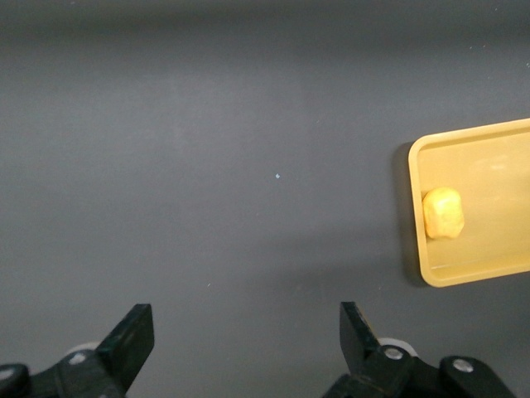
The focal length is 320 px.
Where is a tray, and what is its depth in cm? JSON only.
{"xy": [483, 162], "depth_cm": 55.9}
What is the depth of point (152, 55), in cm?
51.8
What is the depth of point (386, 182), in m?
0.56
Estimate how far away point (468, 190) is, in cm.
56.3
